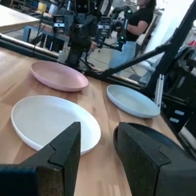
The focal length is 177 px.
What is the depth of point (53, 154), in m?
0.064
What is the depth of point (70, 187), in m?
0.072
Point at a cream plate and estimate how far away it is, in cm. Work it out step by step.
Position in the image: (55, 122)
Opposite edges: (10, 119), (99, 128)
Span in the image = sqrt((99 - 10)^2 + (128 - 119)^2) = 89 px
Real span: about 18.6 cm
Depth = focal length * real span / span in the image = 177 * 18.6 / 89 = 37.0 cm
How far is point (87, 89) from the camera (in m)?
0.627
